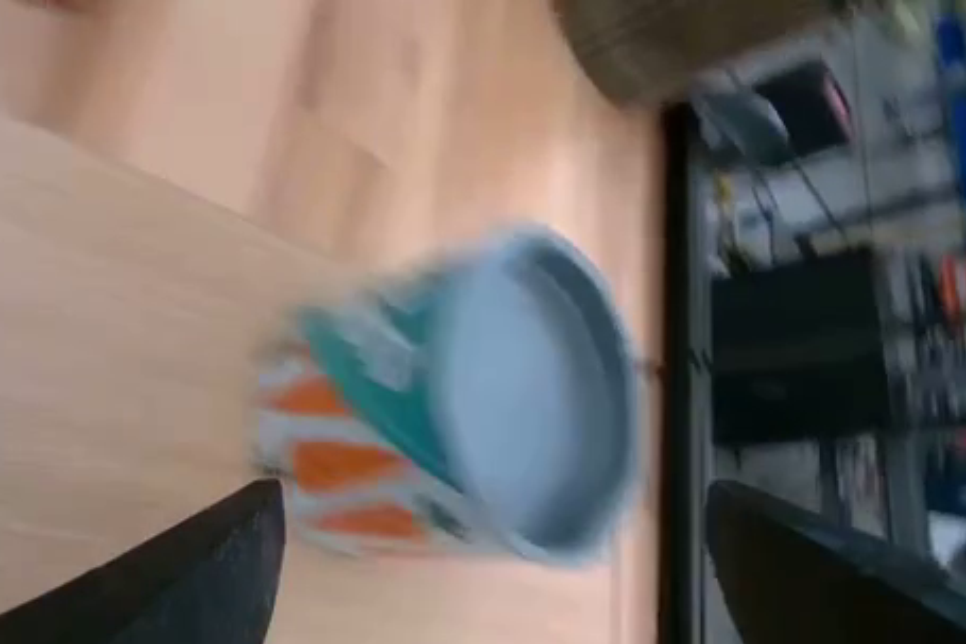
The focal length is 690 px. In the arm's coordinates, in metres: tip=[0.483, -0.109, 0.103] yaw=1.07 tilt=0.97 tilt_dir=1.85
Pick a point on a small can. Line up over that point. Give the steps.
Small can: at (449, 407)
Spot straight below the gripper: (421, 512)
Offset right in the image ≈ -0.004 m
Offset up in the image ≈ 0.016 m
Image right, in the arm's axes = (cos(yaw), sin(yaw)) = (cos(1.07), sin(1.07)) = (0.480, 0.877)
Image up, in the arm's axes = (-sin(yaw), cos(yaw)) = (-0.877, 0.480)
Move = offset right * image right + offset up * image up = -0.004 * (0.480, 0.877) + 0.016 * (-0.877, 0.480) = (-0.016, 0.004) m
Target = tip + move = (0.483, -0.109) + (-0.016, 0.004) = (0.467, -0.105) m
Distance to move = sqrt((-0.016)^2 + 0.004^2) = 0.016 m
Lined up before the move (within 0.02 m)? 0.016 < 0.02, so yes
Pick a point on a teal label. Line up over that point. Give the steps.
Teal label: at (368, 339)
Spot straight below the gripper: (421, 512)
Offset right in the image ≈ -0.009 m
Offset up in the image ≈ 0.031 m
Image right, in the arm's axes = (cos(yaw), sin(yaw)) = (cos(1.07), sin(1.07)) = (0.480, 0.877)
Image up, in the arm's axes = (-sin(yaw), cos(yaw)) = (-0.877, 0.480)
Move = offset right * image right + offset up * image up = -0.009 * (0.480, 0.877) + 0.031 * (-0.877, 0.480) = (-0.032, 0.007) m
Target = tip + move = (0.483, -0.109) + (-0.032, 0.007) = (0.451, -0.102) m
Distance to move = sqrt((-0.032)^2 + 0.007^2) = 0.033 m
Lined up before the move (within 0.02 m)? 0.033 >= 0.02, so no
